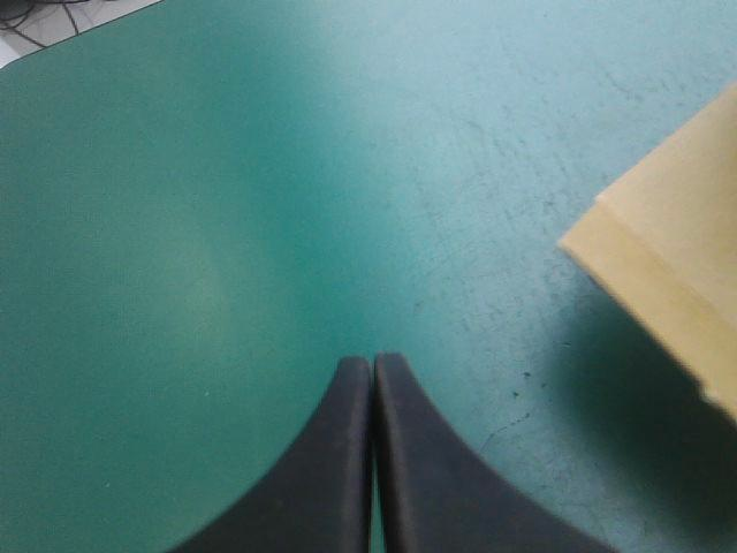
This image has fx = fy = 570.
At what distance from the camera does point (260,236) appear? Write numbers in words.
forty-two centimetres
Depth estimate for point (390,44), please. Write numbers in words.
forty-seven centimetres
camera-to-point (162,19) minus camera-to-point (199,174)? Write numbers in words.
nine centimetres
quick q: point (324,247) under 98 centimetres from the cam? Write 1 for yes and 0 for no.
1
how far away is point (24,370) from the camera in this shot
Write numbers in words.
forty-two centimetres
